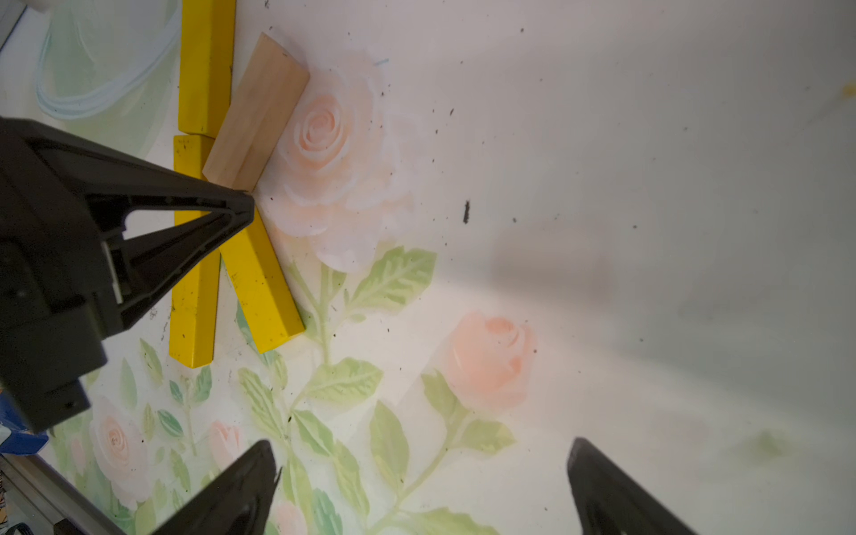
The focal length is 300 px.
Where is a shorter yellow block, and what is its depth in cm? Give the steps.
Position in the image: (248, 253)
Edge pixels: (235, 291), (282, 272)
Size in pixels = √((282 − 235)² + (291 − 272)²) = 51 px
Physical size ≈ 3.5 cm
Depth = focal length × physical size / size in pixels = 300 × 3.5 / 51 = 20.6 cm
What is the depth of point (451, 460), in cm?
16.5
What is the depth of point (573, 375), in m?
0.14
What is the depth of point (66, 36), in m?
0.29
